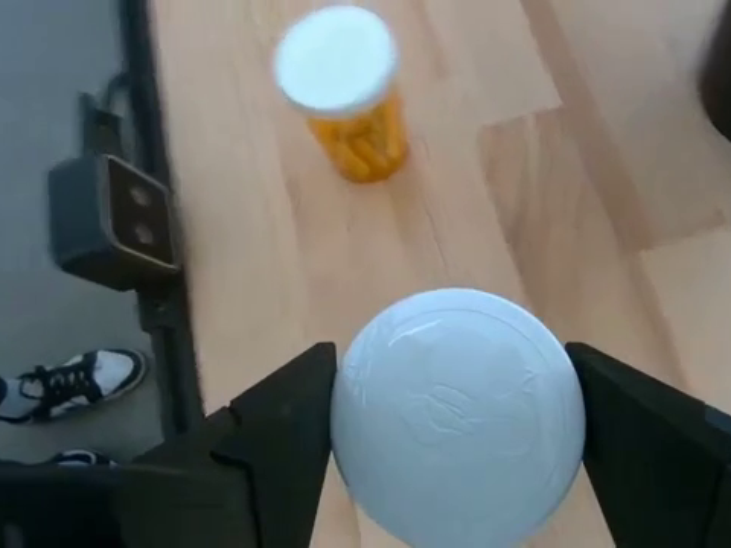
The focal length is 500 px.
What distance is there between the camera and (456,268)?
0.22 meters

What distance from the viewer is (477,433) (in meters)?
0.09

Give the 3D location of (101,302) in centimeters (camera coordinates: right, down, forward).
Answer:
(-61.8, 6.7, 122.1)

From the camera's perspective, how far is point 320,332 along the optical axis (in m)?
0.23

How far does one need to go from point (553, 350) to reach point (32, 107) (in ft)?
5.63

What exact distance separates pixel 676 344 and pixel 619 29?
156mm

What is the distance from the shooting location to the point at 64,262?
19.8 cm

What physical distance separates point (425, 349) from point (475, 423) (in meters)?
0.02

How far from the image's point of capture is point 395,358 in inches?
3.87

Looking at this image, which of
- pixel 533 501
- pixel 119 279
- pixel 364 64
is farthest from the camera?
pixel 119 279

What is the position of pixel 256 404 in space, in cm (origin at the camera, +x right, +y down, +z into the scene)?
(-1.6, 2.0, 7.7)

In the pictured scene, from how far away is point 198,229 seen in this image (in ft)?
0.83

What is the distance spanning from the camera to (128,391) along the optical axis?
1.13m

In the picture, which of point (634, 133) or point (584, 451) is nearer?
point (584, 451)

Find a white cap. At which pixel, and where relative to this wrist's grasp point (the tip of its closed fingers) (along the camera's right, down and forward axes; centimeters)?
(460,399), offset (-0.2, 0.5, -1.4)

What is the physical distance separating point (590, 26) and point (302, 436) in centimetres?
24.9

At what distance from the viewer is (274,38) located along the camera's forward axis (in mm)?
274

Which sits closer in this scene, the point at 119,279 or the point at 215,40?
the point at 119,279
